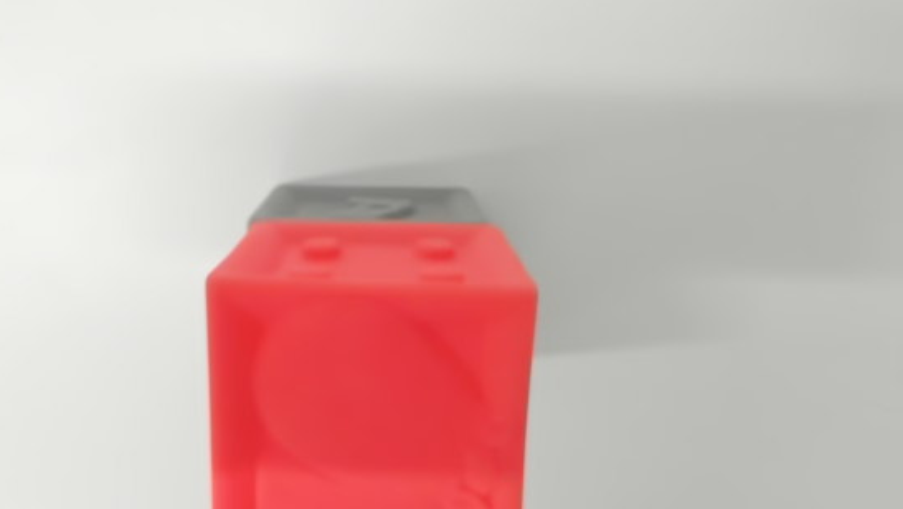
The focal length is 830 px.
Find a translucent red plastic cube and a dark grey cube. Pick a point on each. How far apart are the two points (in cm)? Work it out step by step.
Translucent red plastic cube: pixel (367, 405), depth ≈ 14.3 cm
Dark grey cube: pixel (367, 200), depth ≈ 22.0 cm
Difference across the image ≈ 4.7 cm
Depth difference = 22.0 − 14.3 = 7.7 cm
Total distance = √(difference across the image² + depth difference²) = √(4.7² + 7.7²) = 9.0 cm
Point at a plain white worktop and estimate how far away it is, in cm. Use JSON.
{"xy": [45, 174], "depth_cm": 23.4}
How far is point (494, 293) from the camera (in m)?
0.135
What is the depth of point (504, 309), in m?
0.136
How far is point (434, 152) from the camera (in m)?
0.232
